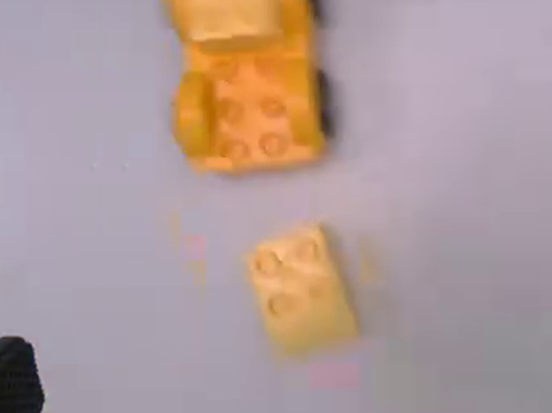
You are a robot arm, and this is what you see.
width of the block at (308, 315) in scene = 3.3 cm
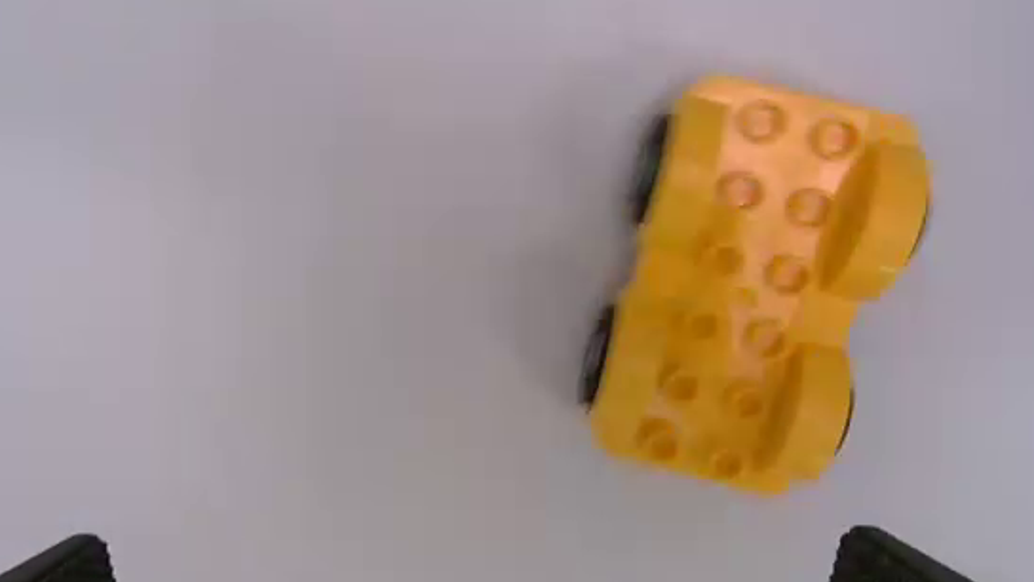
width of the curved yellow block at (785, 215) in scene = 5.0 cm
